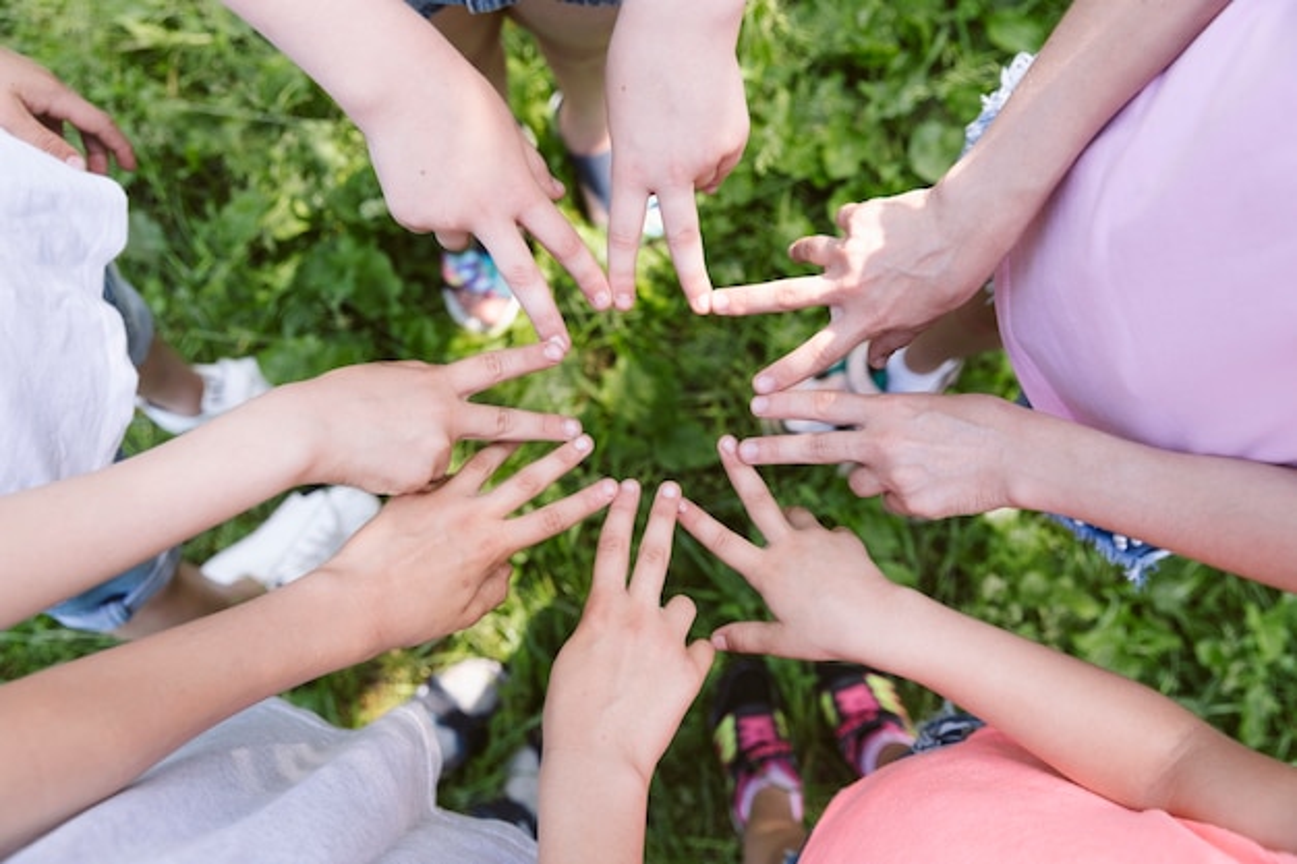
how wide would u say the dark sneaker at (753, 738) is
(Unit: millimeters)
68
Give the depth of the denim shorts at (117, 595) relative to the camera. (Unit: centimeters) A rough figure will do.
103
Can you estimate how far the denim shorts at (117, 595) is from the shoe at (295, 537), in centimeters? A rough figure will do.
31
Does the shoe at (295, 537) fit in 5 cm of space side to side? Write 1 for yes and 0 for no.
0
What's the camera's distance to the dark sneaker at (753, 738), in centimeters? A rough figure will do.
127
